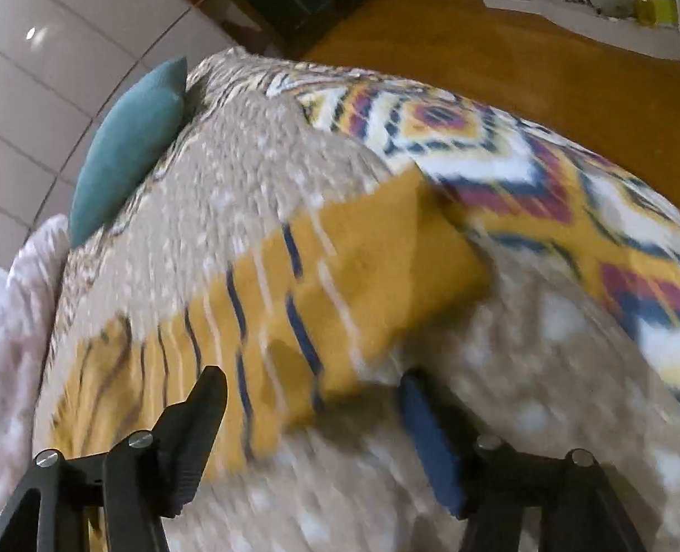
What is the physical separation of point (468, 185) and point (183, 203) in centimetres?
29.7

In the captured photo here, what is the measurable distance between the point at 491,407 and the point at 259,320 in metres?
0.113

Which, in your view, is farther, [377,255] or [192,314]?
[192,314]

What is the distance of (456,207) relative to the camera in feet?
0.473

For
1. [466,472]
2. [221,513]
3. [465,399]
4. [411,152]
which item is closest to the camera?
[466,472]

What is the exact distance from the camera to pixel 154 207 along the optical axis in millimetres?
408

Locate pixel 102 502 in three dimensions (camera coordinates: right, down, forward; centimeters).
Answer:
(-5.7, 5.7, 5.5)

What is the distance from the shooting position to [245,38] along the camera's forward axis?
200.7 centimetres

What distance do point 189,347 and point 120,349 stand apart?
12.0 centimetres

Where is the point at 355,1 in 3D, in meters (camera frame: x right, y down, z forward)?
(0.164, -2.059, 1.959)

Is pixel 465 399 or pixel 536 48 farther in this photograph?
pixel 536 48

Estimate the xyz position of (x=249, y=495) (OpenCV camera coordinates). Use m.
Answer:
(-0.040, 0.102, 0.130)

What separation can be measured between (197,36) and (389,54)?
1078mm

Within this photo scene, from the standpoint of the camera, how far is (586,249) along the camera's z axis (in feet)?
0.345

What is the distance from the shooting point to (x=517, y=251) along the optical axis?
0.115 m

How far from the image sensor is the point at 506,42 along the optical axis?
2.993 feet

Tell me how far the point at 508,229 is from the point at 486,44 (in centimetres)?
128.0

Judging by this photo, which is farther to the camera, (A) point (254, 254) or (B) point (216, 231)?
(B) point (216, 231)

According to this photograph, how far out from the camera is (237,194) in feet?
0.844

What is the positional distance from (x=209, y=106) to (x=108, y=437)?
1.759 ft

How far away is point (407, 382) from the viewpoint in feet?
0.334

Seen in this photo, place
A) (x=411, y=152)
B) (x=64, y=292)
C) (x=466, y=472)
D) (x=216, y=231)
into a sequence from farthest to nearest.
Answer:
1. (x=64, y=292)
2. (x=216, y=231)
3. (x=411, y=152)
4. (x=466, y=472)

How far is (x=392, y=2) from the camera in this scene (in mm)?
1595
